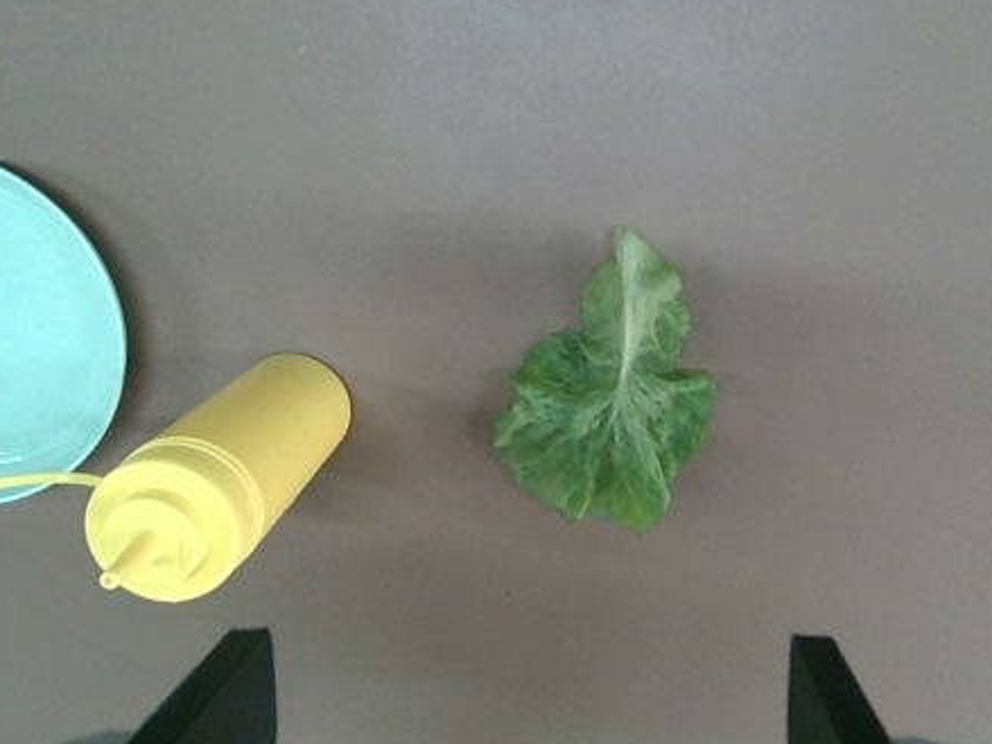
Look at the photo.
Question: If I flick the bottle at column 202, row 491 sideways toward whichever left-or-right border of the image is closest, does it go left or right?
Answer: left

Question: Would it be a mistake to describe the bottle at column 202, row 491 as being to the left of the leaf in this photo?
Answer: no

